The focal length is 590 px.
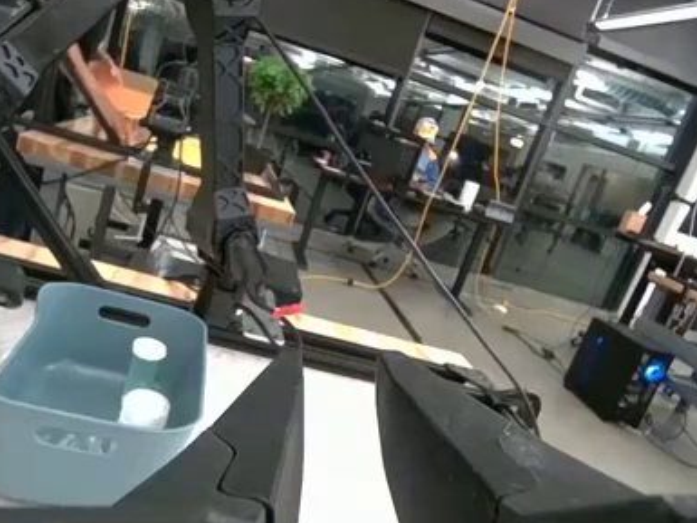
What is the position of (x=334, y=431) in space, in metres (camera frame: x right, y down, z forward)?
(-0.015, 0.167, 0.575)

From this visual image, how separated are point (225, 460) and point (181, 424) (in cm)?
37.6

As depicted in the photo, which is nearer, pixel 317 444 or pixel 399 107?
pixel 317 444

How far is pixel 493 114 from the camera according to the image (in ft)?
16.46

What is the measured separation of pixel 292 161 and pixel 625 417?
117.68 inches

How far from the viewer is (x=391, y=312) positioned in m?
4.11

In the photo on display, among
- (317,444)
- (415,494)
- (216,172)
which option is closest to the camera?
(415,494)

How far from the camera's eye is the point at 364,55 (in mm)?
4757

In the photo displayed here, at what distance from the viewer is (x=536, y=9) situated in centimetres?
490.2

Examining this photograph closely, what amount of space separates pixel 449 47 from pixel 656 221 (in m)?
2.21

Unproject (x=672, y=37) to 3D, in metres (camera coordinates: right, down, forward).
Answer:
(2.633, -1.831, 5.100)

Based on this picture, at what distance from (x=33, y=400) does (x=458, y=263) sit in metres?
4.82

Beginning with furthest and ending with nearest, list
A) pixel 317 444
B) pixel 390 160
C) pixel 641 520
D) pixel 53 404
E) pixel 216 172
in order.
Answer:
pixel 390 160 > pixel 216 172 > pixel 317 444 > pixel 53 404 > pixel 641 520

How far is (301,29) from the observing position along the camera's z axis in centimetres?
471.2

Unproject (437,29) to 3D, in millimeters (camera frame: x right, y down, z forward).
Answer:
(690, -1836, 4811)

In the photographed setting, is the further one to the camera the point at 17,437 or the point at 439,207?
the point at 439,207

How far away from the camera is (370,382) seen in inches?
28.42

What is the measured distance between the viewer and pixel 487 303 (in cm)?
524.7

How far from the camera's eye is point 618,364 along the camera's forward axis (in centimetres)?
360.9

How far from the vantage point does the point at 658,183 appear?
5344 millimetres

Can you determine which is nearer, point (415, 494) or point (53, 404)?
point (415, 494)

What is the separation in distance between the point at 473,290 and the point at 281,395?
529.8cm

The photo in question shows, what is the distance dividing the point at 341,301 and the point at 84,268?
3319 millimetres
